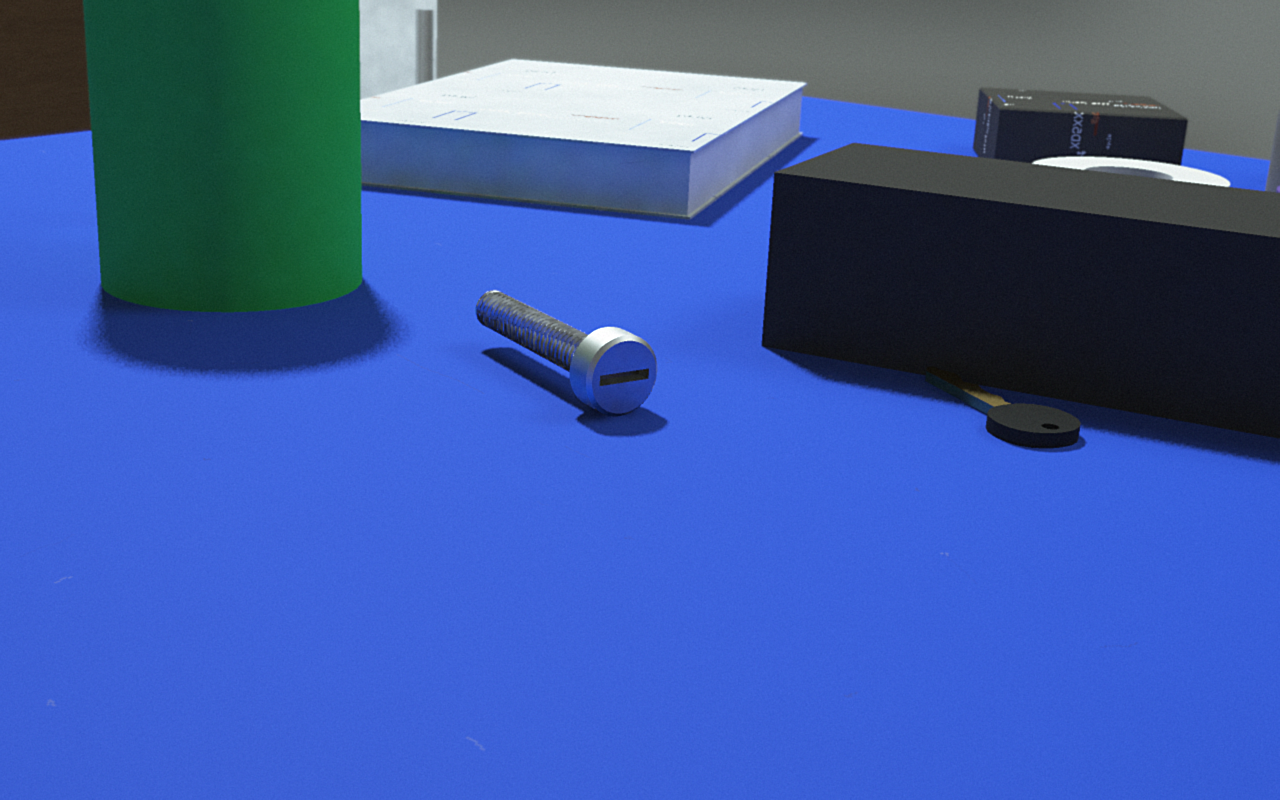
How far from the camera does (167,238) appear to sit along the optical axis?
0.417 meters

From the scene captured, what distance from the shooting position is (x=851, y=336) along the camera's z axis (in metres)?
0.404

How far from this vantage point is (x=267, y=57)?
0.406 m

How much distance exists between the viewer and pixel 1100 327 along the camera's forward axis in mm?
375

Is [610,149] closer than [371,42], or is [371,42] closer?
[610,149]

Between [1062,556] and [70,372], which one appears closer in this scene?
[1062,556]

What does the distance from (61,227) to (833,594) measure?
33.4cm

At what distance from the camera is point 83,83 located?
4.558 m

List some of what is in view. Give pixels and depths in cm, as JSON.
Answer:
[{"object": "bolt", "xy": [592, 360], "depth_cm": 34.8}, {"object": "mug", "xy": [226, 151], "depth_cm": 41.0}]

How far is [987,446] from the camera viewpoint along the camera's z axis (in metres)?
0.349

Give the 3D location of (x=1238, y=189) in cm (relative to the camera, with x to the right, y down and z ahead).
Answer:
(15.5, -5.4, 40.9)

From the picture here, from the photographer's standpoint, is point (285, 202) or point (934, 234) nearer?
point (934, 234)

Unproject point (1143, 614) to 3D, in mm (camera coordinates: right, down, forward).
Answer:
(86, 37, 271)

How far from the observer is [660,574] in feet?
0.909

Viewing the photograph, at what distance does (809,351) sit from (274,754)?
0.224 m

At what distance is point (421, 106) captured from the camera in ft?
2.061

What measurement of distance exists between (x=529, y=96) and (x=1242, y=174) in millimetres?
324

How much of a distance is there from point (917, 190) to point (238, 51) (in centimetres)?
17.5
